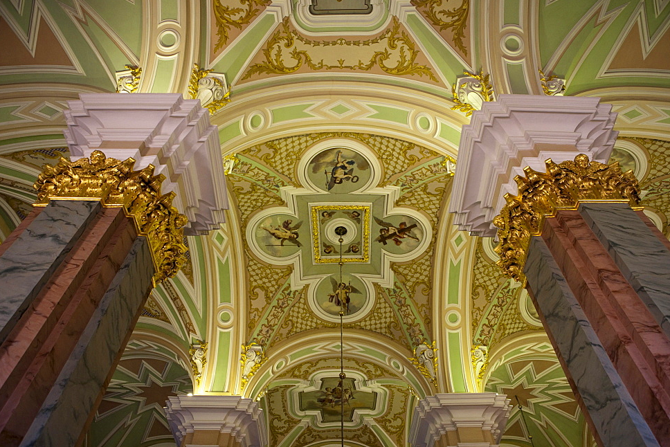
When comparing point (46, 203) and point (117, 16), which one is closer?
point (46, 203)

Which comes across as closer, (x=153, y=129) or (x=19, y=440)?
(x=19, y=440)

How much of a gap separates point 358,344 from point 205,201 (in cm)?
575

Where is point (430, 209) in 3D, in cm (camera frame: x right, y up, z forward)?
(155, 23, 938)

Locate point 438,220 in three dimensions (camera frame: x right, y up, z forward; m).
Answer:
(1.69, 0.05, 9.46)

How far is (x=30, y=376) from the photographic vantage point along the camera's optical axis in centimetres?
323

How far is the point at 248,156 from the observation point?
27.4ft

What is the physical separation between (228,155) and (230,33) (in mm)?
1521

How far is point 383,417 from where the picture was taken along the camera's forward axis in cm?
1326

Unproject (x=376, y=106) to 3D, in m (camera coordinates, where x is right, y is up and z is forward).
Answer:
(0.53, 1.49, 7.37)

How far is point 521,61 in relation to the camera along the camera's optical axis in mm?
6412

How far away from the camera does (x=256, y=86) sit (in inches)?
278

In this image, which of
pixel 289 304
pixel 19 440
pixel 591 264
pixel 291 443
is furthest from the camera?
pixel 291 443

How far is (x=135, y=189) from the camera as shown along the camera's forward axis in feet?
15.4

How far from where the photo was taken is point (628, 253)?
4.03 m

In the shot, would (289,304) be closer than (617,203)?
No

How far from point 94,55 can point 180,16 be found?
1.09 meters

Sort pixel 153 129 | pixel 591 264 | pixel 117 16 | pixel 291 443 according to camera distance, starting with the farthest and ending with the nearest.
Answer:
pixel 291 443 > pixel 117 16 > pixel 153 129 > pixel 591 264

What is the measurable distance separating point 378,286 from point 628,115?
197 inches

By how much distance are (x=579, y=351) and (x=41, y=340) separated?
342 centimetres

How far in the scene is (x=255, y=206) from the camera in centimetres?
938

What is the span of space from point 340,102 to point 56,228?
4245 mm

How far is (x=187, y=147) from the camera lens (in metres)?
5.45
